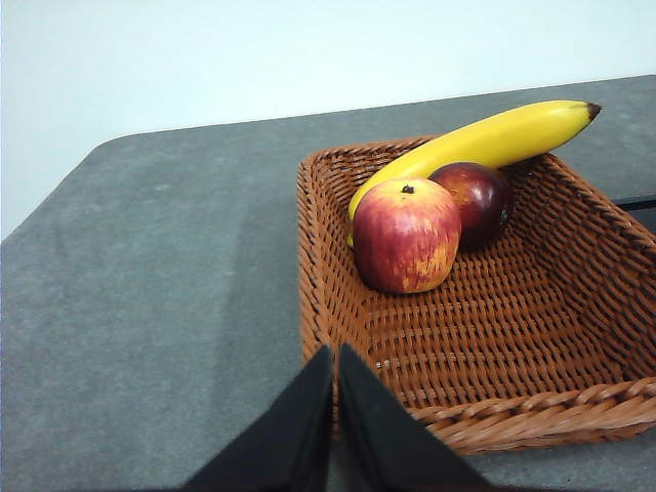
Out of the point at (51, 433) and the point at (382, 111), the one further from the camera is the point at (382, 111).
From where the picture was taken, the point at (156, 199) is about 19.3in away.
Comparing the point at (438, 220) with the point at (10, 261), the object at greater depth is the point at (10, 261).
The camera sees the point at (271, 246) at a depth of 15.6in.
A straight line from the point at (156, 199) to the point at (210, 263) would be 6.1in long.
